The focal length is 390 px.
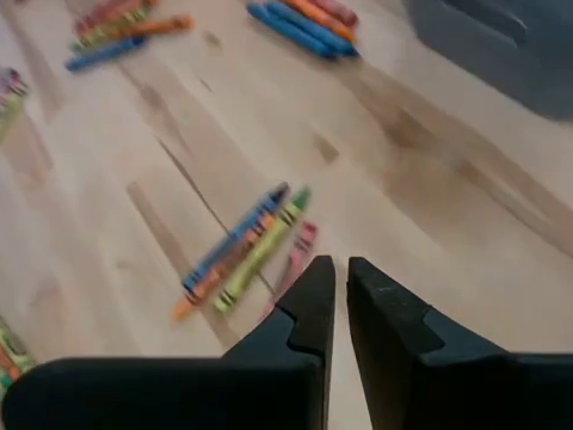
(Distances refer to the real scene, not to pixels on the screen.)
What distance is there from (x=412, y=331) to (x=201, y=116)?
0.256 metres

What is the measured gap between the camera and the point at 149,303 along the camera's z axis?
0.867 ft

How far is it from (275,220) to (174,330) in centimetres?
9.5

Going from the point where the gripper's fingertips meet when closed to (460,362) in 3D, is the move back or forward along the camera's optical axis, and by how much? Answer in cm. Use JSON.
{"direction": "back", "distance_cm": 5.4}

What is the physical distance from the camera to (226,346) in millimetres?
232

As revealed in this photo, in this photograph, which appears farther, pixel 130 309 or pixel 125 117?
pixel 125 117

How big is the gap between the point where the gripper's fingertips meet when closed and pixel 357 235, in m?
0.110

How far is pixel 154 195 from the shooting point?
0.944ft

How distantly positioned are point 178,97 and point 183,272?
0.448 ft

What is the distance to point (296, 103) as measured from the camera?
10.07 inches

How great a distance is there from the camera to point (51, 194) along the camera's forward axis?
0.337 metres

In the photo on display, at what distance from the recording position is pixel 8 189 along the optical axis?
364 mm

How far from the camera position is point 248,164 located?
25.9 cm

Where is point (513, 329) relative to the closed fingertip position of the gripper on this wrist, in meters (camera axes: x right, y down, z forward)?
(0.087, 0.035, 0.064)

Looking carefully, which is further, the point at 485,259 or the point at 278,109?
the point at 278,109

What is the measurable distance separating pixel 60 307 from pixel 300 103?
9.09 inches

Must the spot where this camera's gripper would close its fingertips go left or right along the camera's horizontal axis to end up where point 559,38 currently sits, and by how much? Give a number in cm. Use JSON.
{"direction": "right", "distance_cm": 8.2}

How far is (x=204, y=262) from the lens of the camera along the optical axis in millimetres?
252

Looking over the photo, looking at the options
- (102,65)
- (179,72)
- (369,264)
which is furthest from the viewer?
(102,65)

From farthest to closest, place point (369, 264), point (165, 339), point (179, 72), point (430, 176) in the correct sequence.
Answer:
point (179, 72) > point (165, 339) > point (430, 176) > point (369, 264)

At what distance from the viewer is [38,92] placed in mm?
385

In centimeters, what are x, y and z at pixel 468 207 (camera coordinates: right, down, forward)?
(9.4, -0.4, 19.4)

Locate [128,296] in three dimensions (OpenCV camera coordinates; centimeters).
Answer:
(-10.8, 5.6, 27.3)

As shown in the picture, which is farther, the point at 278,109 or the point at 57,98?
the point at 57,98

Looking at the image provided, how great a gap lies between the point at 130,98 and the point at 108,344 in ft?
0.630

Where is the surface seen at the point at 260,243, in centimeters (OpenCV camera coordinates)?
(-1.5, 1.7, 23.7)
